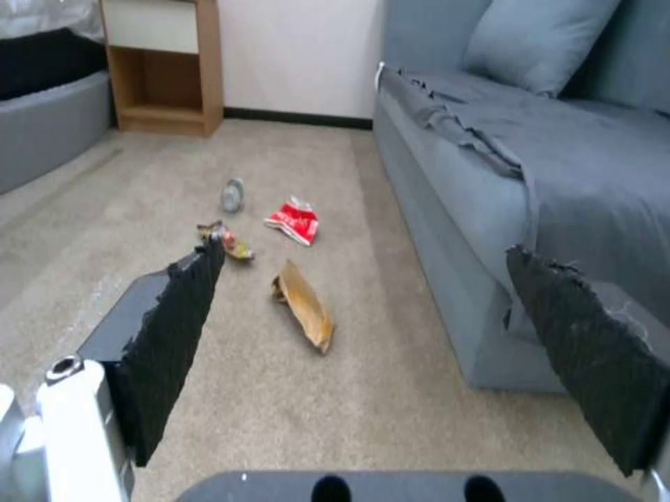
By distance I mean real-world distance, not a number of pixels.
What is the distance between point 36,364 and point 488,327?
77.1 cm

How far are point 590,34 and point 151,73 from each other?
72.09 inches

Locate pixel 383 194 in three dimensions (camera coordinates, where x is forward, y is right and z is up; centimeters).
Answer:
(125.8, 17.6, 15.8)

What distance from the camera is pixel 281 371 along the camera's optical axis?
61.8 cm

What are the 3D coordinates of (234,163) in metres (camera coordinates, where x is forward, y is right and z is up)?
(1.364, -0.406, 0.266)

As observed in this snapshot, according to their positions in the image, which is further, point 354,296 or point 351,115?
point 351,115

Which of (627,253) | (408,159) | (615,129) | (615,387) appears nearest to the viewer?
(615,387)

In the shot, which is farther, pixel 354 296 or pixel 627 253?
pixel 354 296

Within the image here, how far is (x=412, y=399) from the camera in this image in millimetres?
598

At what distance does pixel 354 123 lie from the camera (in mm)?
1906

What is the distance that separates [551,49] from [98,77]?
1.694 meters

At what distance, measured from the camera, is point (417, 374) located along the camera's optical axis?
64.1cm

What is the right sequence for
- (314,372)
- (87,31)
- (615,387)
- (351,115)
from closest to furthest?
(615,387) → (314,372) → (87,31) → (351,115)

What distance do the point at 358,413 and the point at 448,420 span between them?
0.153 meters

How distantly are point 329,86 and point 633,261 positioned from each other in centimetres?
159.2

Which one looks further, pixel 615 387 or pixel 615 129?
pixel 615 129

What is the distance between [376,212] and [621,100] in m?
0.799

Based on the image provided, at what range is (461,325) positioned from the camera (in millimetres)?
642

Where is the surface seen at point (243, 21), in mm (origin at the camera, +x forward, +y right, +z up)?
(1707, -465, 871)

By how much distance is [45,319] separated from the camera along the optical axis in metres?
0.654

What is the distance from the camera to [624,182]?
0.485m

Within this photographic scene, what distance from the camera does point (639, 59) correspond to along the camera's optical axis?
3.312ft

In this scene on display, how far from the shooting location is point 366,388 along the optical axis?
60.9 cm
